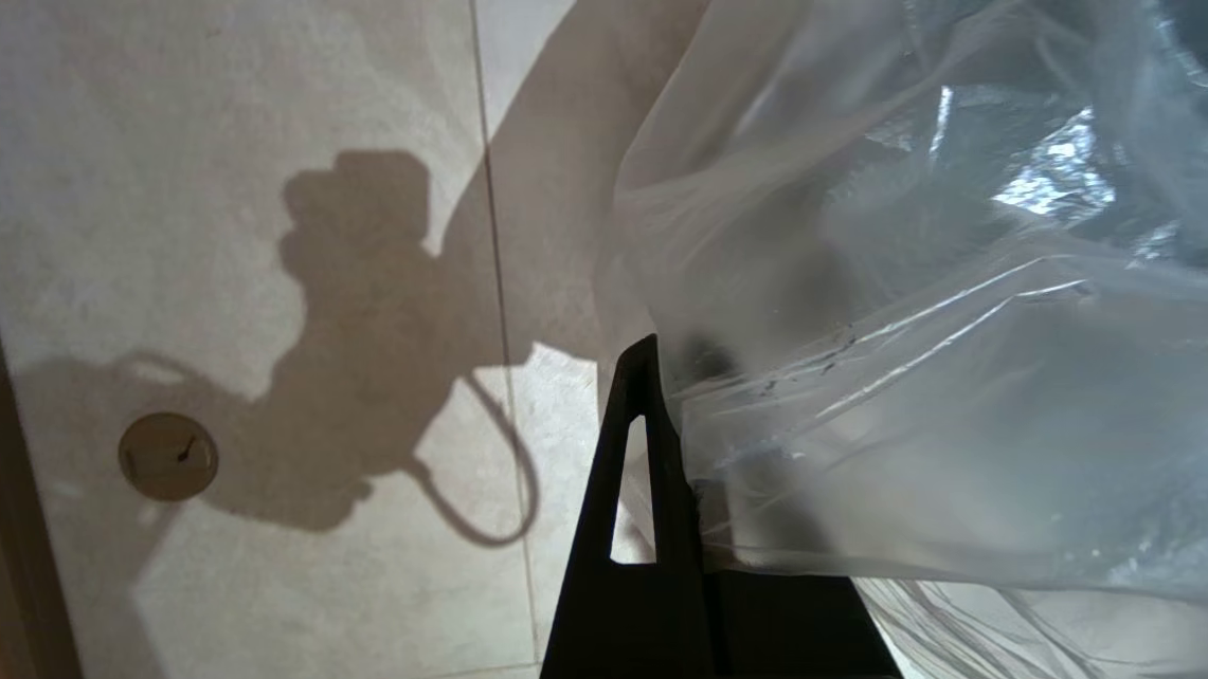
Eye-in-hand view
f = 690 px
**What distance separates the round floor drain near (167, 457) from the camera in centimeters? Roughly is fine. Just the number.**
45

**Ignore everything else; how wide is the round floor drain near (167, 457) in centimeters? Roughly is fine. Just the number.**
6

